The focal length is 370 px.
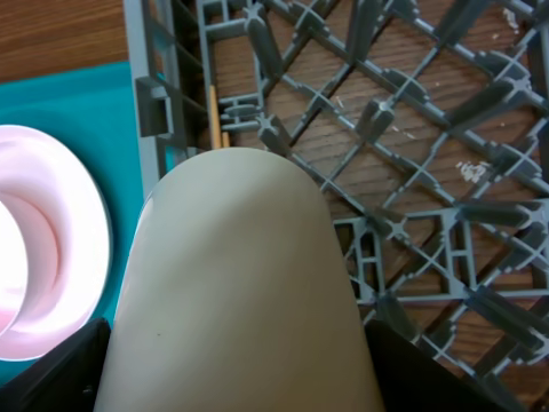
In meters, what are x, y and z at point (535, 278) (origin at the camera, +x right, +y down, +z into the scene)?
(0.151, 0.042, 0.232)

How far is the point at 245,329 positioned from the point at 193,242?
2.4 cm

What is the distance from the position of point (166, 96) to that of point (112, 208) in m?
0.127

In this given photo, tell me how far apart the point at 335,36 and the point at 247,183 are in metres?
0.195

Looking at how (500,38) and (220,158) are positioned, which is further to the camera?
(500,38)

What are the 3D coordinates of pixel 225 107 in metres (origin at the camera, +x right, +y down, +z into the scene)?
(-0.034, -0.068, 0.253)

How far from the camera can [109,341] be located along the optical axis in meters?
0.083

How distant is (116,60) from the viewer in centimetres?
28.1

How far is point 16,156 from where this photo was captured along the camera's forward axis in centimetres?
27.3

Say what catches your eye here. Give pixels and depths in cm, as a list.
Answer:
- cup [238,285]: 7.5 cm

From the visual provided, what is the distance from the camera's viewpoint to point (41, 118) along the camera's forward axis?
0.937 ft

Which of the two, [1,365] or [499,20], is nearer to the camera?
[499,20]

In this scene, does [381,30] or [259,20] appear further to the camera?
[381,30]

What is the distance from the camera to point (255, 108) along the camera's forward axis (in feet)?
0.787

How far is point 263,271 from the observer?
7.8 cm

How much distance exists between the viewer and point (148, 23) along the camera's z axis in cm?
17.6

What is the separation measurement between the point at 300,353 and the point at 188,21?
0.237 meters

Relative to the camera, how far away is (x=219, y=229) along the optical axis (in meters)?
0.085
